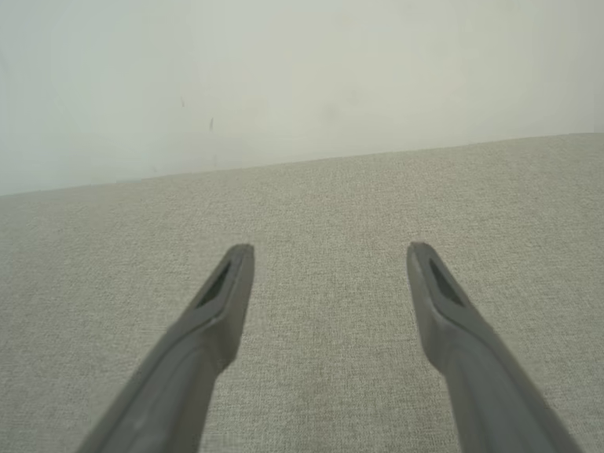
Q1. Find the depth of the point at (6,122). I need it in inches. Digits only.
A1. 23.9

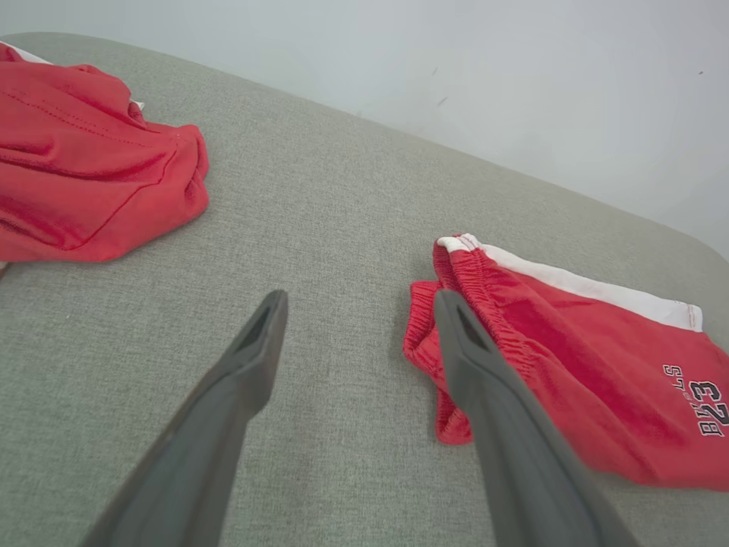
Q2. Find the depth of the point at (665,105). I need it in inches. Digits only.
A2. 23.8

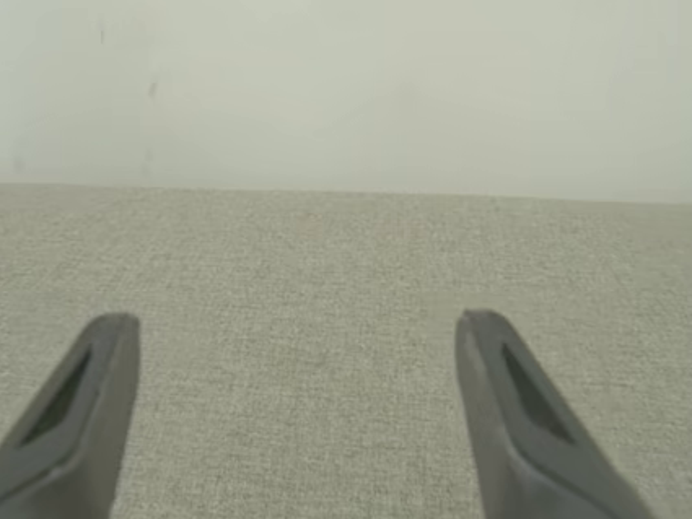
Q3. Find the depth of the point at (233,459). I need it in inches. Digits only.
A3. 9.6

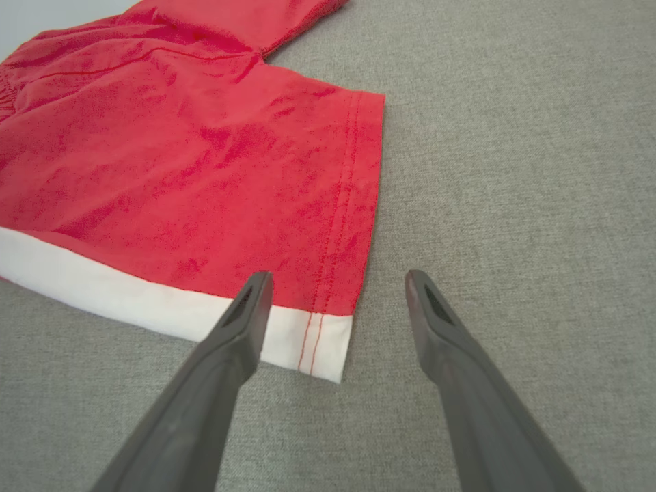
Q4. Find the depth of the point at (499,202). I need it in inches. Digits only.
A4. 5.6

